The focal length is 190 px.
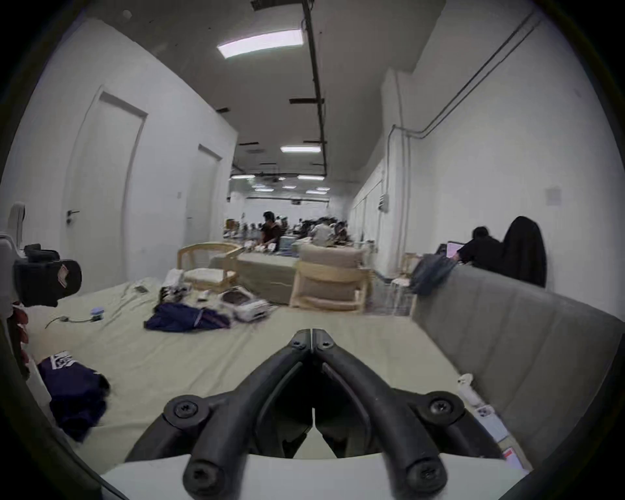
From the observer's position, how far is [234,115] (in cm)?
555.7

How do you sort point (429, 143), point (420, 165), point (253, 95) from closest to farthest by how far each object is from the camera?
point (429, 143), point (420, 165), point (253, 95)

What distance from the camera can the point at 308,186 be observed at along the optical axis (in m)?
7.672

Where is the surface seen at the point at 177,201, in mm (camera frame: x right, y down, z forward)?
(-2080, -754, 2290)

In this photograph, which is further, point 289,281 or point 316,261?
point 289,281

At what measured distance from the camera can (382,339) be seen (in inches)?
29.32

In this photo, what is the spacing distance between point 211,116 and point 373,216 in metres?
4.729

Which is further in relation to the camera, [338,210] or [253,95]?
[338,210]

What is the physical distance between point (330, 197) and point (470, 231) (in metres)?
6.477

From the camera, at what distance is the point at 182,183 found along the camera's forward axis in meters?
2.330

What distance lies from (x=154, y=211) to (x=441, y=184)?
4.494 meters

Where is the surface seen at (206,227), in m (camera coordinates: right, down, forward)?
(-2.106, -0.450, 3.265)

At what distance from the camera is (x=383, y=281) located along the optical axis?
3.700 m

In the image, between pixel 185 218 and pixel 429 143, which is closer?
pixel 185 218

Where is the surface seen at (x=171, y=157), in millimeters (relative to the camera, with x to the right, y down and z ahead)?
(-2034, -1335, 1934)

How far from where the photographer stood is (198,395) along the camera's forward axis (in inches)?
12.95

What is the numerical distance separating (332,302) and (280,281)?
39.78 inches

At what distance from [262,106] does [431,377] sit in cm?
764.2

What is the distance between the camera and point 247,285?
2.166 meters

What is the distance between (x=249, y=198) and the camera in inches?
300.73

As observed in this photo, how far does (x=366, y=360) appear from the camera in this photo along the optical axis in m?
0.589

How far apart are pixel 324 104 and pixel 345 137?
2.164 m

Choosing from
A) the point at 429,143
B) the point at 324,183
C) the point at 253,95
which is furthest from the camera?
the point at 324,183
